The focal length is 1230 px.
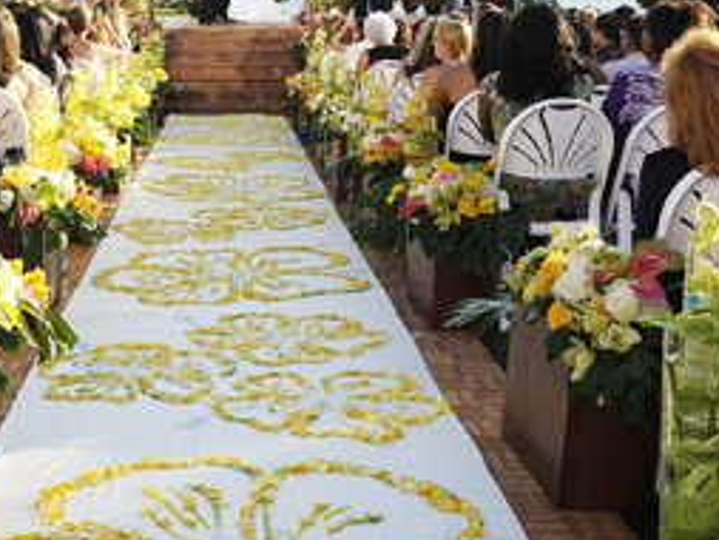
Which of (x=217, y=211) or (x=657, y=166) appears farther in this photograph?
(x=217, y=211)

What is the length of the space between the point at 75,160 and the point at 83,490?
2988mm

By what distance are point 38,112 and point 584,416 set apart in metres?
3.19

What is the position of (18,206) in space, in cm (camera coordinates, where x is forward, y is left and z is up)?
(508, 144, 27)

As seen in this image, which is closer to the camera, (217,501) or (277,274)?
(217,501)

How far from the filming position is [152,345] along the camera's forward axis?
5.10 metres

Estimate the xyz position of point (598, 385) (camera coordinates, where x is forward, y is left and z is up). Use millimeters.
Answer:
(3358, -621, -299)

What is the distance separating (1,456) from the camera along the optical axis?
3838 millimetres

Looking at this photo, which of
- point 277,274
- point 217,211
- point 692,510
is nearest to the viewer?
point 692,510

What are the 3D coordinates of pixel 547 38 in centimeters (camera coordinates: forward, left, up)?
(538, -81, 100)

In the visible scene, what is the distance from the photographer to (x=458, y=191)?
5399mm

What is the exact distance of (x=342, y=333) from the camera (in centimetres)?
538

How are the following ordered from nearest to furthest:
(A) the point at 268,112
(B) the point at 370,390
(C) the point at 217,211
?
(B) the point at 370,390
(C) the point at 217,211
(A) the point at 268,112

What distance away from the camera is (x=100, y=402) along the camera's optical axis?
14.4 feet

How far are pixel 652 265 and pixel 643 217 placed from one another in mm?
417

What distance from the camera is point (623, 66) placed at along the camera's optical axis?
18.3 feet

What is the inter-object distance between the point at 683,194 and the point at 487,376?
5.48ft

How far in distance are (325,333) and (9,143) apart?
1760mm

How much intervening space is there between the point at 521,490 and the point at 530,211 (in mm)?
1951

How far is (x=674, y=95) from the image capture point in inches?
133

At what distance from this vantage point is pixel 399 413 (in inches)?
173

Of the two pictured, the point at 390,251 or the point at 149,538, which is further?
the point at 390,251

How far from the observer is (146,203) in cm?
873
